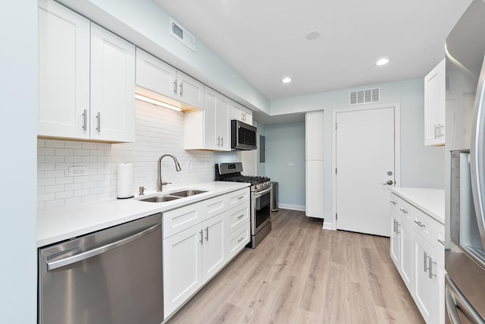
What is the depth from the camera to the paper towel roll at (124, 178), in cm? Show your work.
Opposite edges: (125, 163), (125, 198)
Real span across the view ≈ 31.5 cm
Apparent span = 198 − 163 = 35 px
Focal length ≈ 200 px
Distance = focal length × real span ÷ apparent span = 200 × 31.5 ÷ 35 = 180.0 cm
